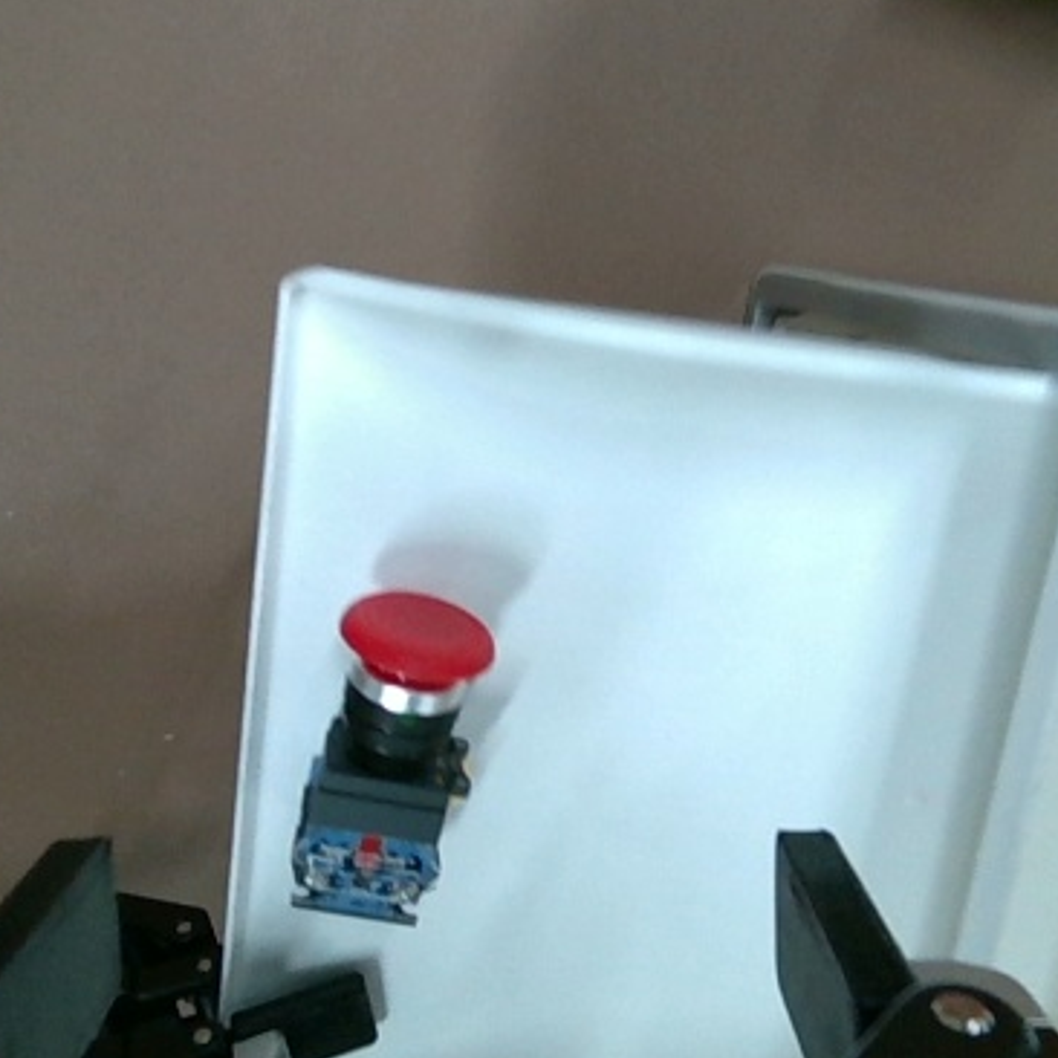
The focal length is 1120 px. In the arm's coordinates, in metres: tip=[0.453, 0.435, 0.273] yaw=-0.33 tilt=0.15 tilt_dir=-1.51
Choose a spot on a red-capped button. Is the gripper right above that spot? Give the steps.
Red-capped button: at (417, 643)
Going straight down, the gripper lands at: (441, 565)
Gap right in the picture: about -0.006 m
Gap up in the picture: about -0.013 m
Picture right, in the arm's axes = (cos(yaw), sin(yaw)) = (cos(-0.33), sin(-0.33)) = (0.946, -0.324)
Picture up, in the arm's axes = (-sin(yaw), cos(yaw)) = (0.324, 0.946)
Move = gap right * picture right + gap up * picture up = -0.006 * (0.946, -0.324) + (-0.013) * (0.324, 0.946) = (-0.010, -0.010) m
Target = tip + move = (0.453, 0.435) + (-0.010, -0.010) = (0.443, 0.425) m
Length of the move = sqrt((-0.010)^2 + (-0.010)^2) = 0.014 m
Lined up (within 0.02 m)? 0.014 < 0.02, so yes
